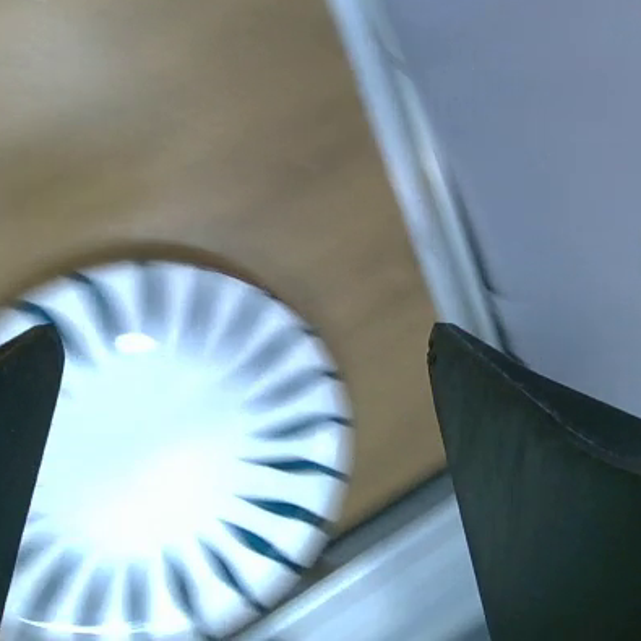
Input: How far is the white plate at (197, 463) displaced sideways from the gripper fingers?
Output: 2.9 cm to the left or so.
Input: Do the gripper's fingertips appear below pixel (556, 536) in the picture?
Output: No.
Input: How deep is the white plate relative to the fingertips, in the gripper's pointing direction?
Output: The white plate: 4.3 cm.
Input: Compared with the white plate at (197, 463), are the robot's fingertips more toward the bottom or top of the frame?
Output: The robot's fingertips are closer to the top edge than the white plate at (197, 463).
